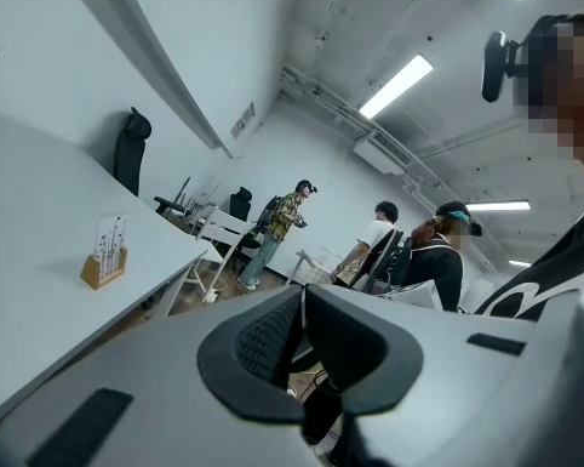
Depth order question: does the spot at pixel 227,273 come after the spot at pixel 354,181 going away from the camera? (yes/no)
no

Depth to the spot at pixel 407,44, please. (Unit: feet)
roughly 3.4ft

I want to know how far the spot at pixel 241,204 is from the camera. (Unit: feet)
roughly 9.2ft

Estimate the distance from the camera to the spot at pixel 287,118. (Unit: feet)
roughly 9.2ft

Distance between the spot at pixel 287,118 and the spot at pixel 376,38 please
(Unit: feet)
roughly 6.4ft

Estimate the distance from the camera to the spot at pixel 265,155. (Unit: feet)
roughly 9.5ft

